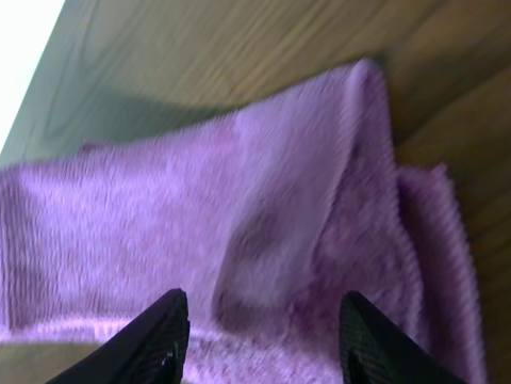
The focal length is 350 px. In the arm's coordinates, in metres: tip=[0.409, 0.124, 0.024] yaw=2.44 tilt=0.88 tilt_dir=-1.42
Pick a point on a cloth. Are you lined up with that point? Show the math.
Cloth: pixel (259, 209)
Where the gripper would land if lowered straight down: (324, 299)
Error right in the picture ~ -0.026 m
Error up in the picture ~ 0.031 m
Picture right, in the arm's axes = (cos(yaw), sin(yaw)) = (cos(2.44), sin(2.44)) = (-0.764, 0.645)
Picture up, in the arm's axes = (-sin(yaw), cos(yaw)) = (-0.645, -0.764)
Move = error right * picture right + error up * picture up = -0.026 * (-0.764, 0.645) + 0.031 * (-0.645, -0.764) = (0.000, -0.040) m
Target = tip + move = (0.409, 0.124) + (0.000, -0.040) = (0.409, 0.084) m
Length of the move = sqrt(0.000**2 + (-0.040)**2) = 0.040 m
Lined up (within 0.02 m)? 0.040 >= 0.02, so no
